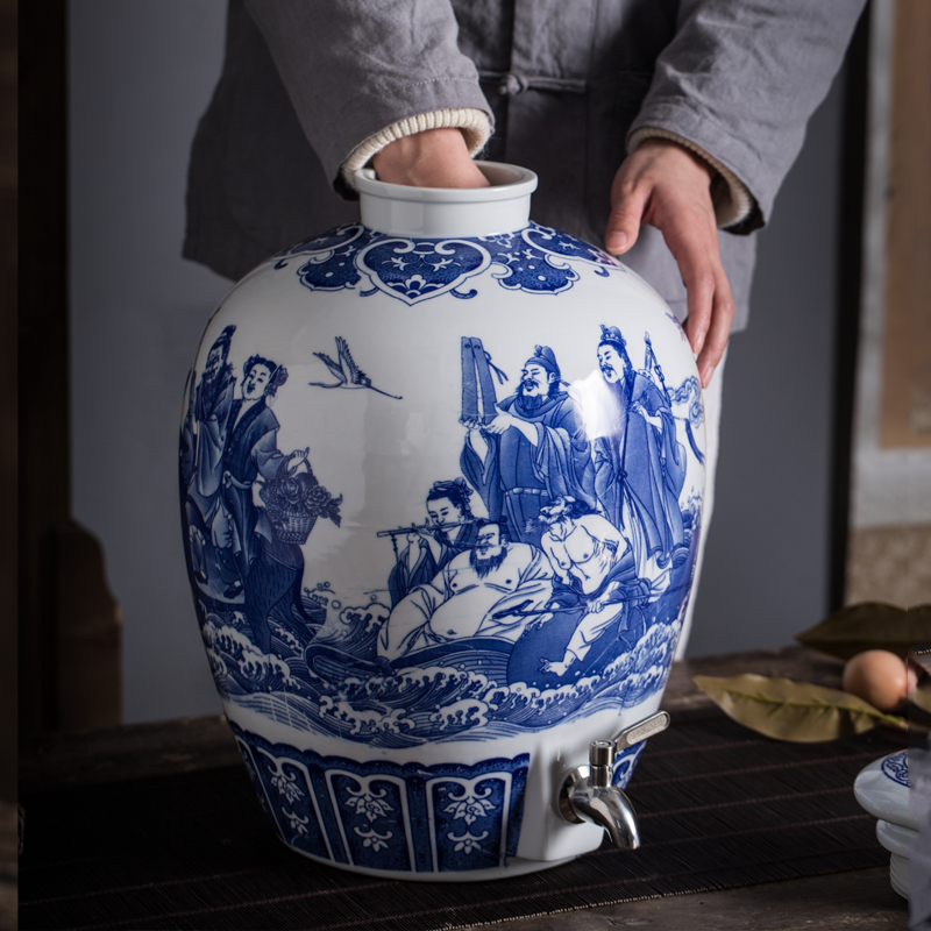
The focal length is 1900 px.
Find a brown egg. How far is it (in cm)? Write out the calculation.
Position in the image: (876, 679)
Edge pixels: (847, 661), (904, 695)
Span in pixels = sqrt((904 - 847)^2 + (695 - 661)^2) = 66 px
True span: about 5.0 cm
Depth = focal length * true span / span in pixels = 1900 * 5.0 / 66 = 143.9 cm
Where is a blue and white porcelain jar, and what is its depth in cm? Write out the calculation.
Position in the image: (436, 525)
Edge pixels: (419, 874), (489, 164)
Span in pixels = sqrt((489 - 419)^2 + (874 - 164)^2) = 713 px
True span: about 42.4 cm
Depth = focal length * true span / span in pixels = 1900 * 42.4 / 713 = 113.0 cm
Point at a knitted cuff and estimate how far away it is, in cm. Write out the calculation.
Position in the image: (418, 125)
Edge pixels: (342, 163), (488, 116)
Span in pixels = sqrt((488 - 342)^2 + (163 - 116)^2) = 153 px
True span: about 9.7 cm
Depth = focal length * true span / span in pixels = 1900 * 9.7 / 153 = 120.5 cm
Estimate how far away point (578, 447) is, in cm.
110.5
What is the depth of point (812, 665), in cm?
155.4
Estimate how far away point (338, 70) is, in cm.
122.2
